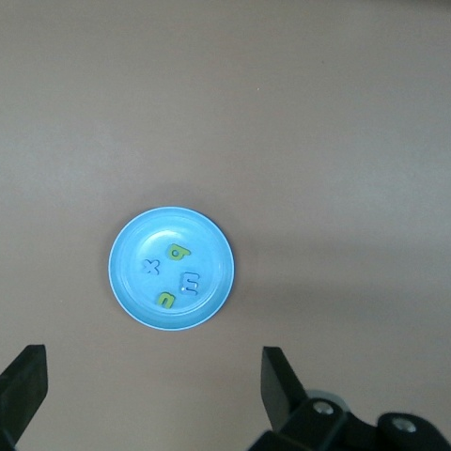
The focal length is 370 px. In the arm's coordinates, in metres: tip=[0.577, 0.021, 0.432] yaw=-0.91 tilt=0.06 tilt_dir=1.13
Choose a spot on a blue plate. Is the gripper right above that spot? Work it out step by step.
Blue plate: pixel (170, 258)
Going straight down, the gripper lands at: (177, 257)
Offset right in the image ≈ -0.012 m
Offset up in the image ≈ -0.002 m
Image right, in the arm's axes = (cos(yaw), sin(yaw)) = (cos(-0.91), sin(-0.91)) = (0.614, -0.790)
Image up, in the arm's axes = (-sin(yaw), cos(yaw)) = (0.790, 0.614)
Move = offset right × image right + offset up × image up = -0.012 × (0.614, -0.790) + (-0.002) × (0.790, 0.614) = (-0.009, 0.008) m
New position = tip + move = (0.577, 0.021) + (-0.009, 0.008) = (0.568, 0.029) m
Length of the move = √((-0.009)² + 0.008²) = 0.012 m
Lined up (within 0.02 m)? 0.012 < 0.02, so yes
